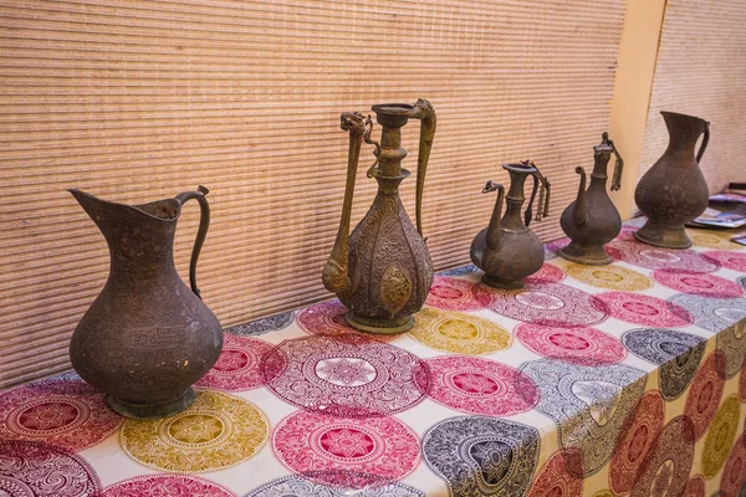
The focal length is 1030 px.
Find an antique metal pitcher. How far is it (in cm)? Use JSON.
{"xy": [384, 231], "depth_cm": 159.8}
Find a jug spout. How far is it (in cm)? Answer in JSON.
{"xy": [342, 241], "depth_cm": 158.1}
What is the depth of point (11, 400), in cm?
138.7
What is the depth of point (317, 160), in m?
1.71
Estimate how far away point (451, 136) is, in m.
1.93
